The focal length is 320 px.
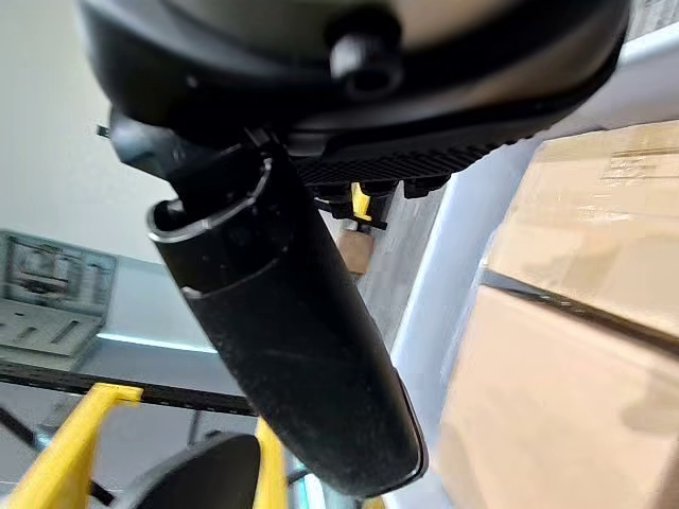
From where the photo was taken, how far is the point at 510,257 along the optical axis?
1.401 feet

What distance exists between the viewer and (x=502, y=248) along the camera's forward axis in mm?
442

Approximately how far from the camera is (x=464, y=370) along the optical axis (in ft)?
1.478

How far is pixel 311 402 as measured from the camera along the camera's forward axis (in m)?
0.074

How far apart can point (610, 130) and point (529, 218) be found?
0.121m

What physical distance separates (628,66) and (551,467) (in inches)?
14.68

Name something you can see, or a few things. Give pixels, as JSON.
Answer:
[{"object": "cardboard boxes", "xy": [573, 360]}, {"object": "pale box wall", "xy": [445, 285]}]

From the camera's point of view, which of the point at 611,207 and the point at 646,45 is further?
the point at 611,207

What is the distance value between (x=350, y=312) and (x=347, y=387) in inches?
0.71

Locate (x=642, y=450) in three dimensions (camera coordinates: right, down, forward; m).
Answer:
(0.240, 0.147, 0.250)

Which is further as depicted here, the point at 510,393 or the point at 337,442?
the point at 510,393

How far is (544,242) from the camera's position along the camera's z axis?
39.0 cm

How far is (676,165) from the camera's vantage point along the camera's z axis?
28.6 cm

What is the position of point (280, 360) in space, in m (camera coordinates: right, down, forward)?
(-0.013, 0.020, 0.069)

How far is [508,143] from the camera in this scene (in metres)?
0.072

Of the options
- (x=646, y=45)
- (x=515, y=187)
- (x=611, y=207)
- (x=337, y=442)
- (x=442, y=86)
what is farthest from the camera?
(x=515, y=187)

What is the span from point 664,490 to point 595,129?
1.160 feet

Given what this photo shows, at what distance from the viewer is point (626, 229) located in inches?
12.31
